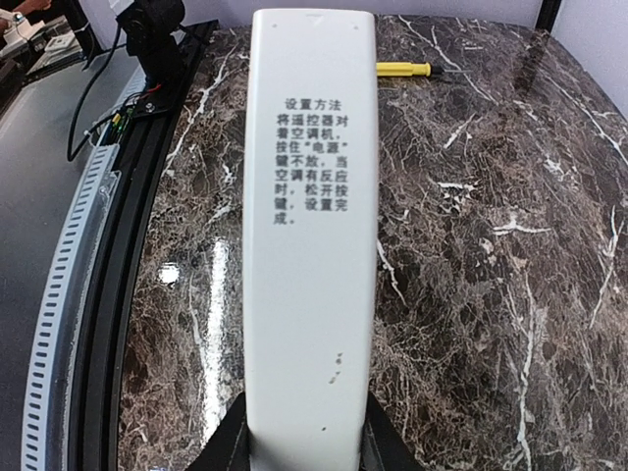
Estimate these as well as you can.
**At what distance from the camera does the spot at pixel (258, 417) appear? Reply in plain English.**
Roughly 7.1 centimetres.

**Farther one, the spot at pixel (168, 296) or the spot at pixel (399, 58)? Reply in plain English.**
I'd go with the spot at pixel (399, 58).

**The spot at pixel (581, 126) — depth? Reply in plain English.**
Approximately 34.7 centimetres.

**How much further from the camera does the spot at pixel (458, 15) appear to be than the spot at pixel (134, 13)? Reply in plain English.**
My estimate is 19.0 centimetres.

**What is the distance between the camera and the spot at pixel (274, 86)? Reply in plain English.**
6.7 centimetres or so.

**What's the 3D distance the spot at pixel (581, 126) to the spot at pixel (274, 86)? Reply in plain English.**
It's about 50.4 centimetres.

